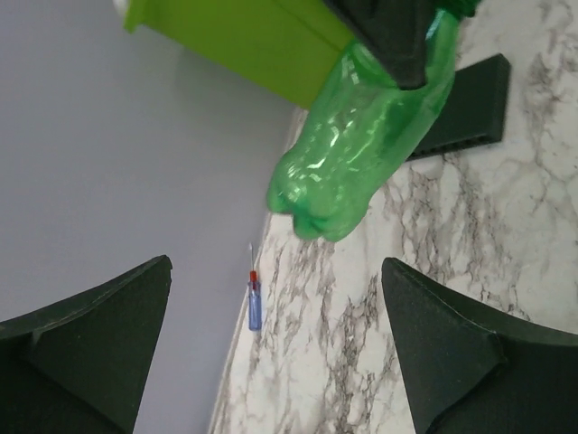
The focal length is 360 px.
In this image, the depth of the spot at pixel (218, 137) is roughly 73.6 cm.
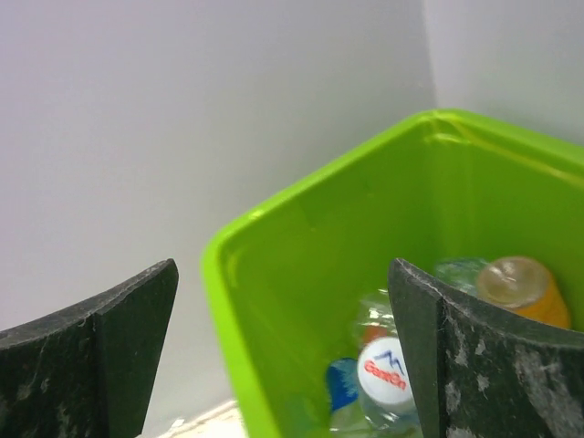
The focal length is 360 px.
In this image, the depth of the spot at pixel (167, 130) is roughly 36.7 cm.
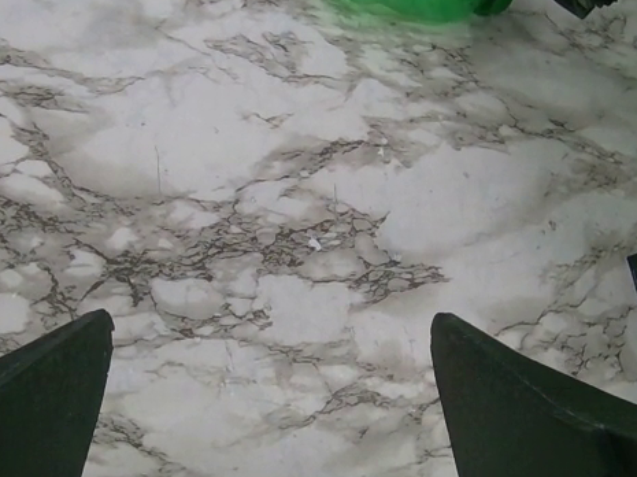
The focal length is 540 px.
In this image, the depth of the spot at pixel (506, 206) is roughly 38.9 cm.
